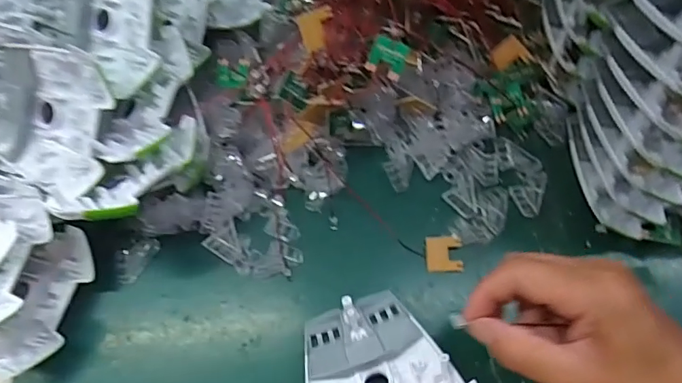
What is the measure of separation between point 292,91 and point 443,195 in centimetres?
14.2

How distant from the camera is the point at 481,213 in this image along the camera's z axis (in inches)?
14.82

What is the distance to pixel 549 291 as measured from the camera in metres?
0.240

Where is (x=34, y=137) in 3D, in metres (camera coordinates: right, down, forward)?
(-0.214, -0.038, 0.340)

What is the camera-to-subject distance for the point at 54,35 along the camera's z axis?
361mm

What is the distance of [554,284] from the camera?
0.782 ft

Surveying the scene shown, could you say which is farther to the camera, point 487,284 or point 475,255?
point 475,255

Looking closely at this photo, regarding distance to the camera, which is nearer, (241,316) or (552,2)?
(241,316)

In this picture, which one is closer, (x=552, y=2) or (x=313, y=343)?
(x=313, y=343)

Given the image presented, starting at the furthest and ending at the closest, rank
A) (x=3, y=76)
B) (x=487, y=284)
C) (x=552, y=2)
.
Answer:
1. (x=552, y=2)
2. (x=3, y=76)
3. (x=487, y=284)

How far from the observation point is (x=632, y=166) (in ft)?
1.052

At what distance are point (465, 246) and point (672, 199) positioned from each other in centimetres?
13.7

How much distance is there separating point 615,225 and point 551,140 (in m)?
0.084

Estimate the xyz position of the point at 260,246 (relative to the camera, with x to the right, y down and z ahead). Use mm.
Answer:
(-62, 43, 373)

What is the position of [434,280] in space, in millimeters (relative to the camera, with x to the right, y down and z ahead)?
(69, 66, 362)

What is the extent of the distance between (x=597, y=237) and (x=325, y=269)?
21.2cm

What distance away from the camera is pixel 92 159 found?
323 mm

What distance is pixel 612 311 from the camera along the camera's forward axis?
224 millimetres

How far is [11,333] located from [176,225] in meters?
0.136

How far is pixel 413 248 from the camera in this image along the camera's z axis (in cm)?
37.0

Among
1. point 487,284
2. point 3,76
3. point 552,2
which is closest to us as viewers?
point 487,284

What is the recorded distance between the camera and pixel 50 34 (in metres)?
0.360
